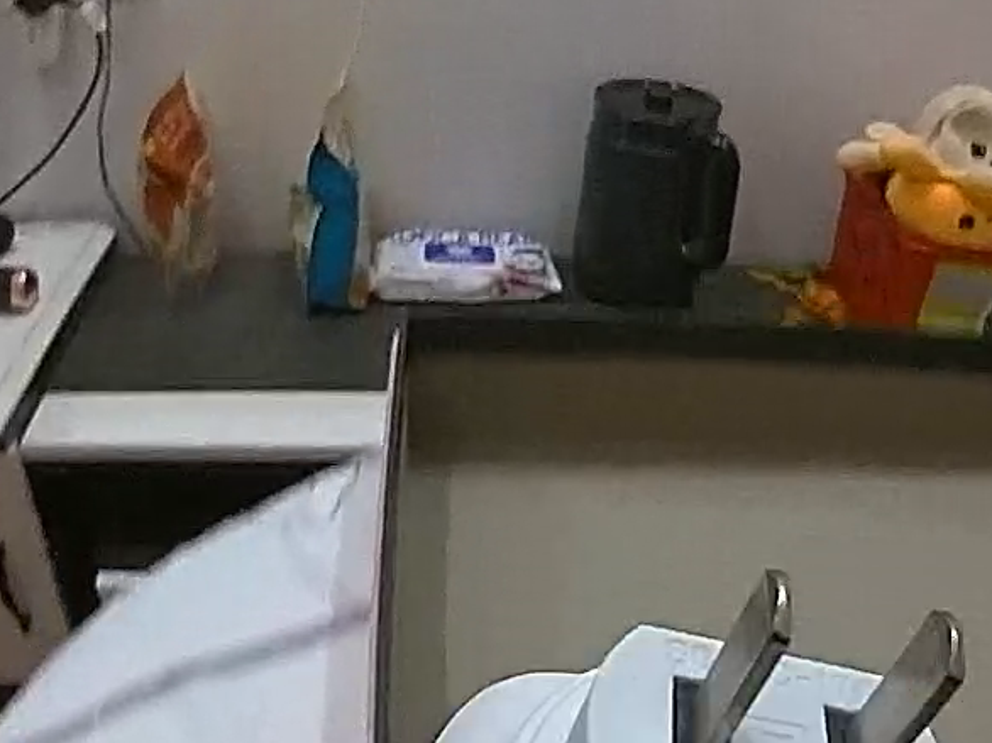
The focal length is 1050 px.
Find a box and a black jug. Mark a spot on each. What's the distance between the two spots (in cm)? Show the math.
Box: at (896, 276), depth ≈ 100.2 cm
Black jug: at (661, 170), depth ≈ 97.6 cm
Offset across the image ≈ 25.6 cm
Depth offset = 100.2 − 97.6 = 2.6 cm
Straight-line distance = √(offset across the image² + depth offset²) = √(25.6² + 2.6²) = 25.7 cm
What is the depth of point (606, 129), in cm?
98.5
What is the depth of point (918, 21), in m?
1.04
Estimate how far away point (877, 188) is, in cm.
103.5
